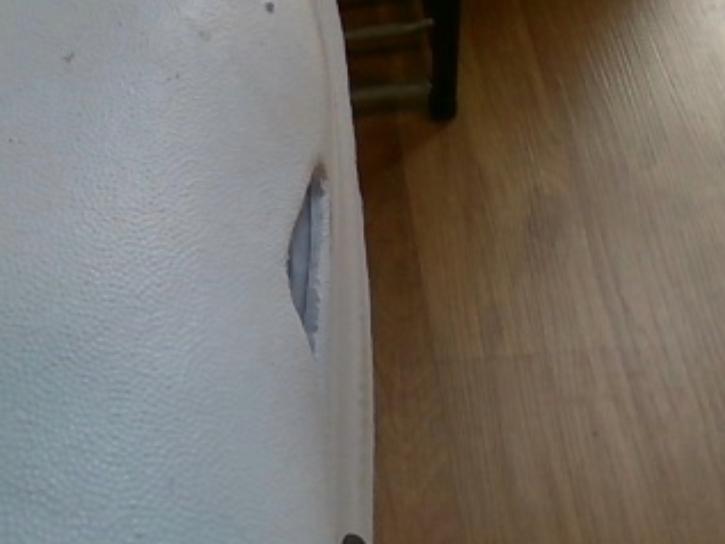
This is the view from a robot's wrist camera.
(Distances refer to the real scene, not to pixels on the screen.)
Q: How far do you reckon point 229,435 is from point 60,149? Roughly is fine. Tell me briefly.
A: Estimated: 3 centimeters.
Q: camera to point 229,435 distance pls
Roughly is fine. Tell me briefly.
A: Point 229,435 sits about 7 centimeters away.
Q: From the camera's point of view, which is nearer: point 37,520 or point 703,536? Tell me briefly.
A: Point 37,520, it seems.
Q: Depth check: which is nearer the camera, point 719,412 or point 60,149? Tell me briefly.
A: Point 60,149 is in front.
Q: Quick one: depth of point 65,446? Roughly is fine. Tell me briefly.
A: I'd estimate 7 centimeters.
